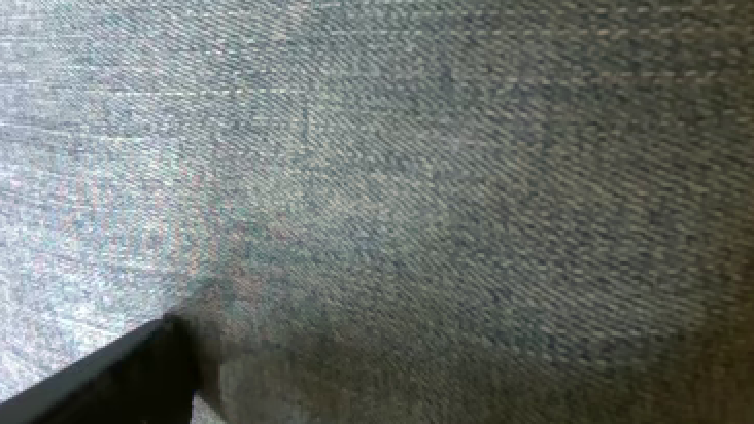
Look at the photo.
> Gripper-to-grey cloth at <349, 42> alignment offset, please.
15 millimetres left and 46 millimetres up in the gripper's own frame.
